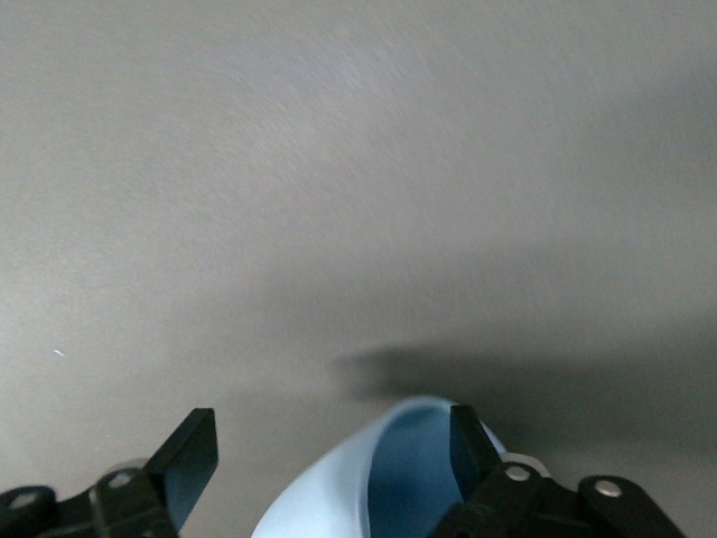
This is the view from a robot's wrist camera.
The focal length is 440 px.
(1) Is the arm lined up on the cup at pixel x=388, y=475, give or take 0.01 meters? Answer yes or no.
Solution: No.
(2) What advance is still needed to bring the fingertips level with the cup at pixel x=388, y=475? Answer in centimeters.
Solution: Approx. 1.2 centimeters.
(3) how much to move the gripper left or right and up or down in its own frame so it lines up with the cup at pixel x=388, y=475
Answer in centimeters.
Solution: 2.1 centimeters to the right; 2.2 centimeters down.
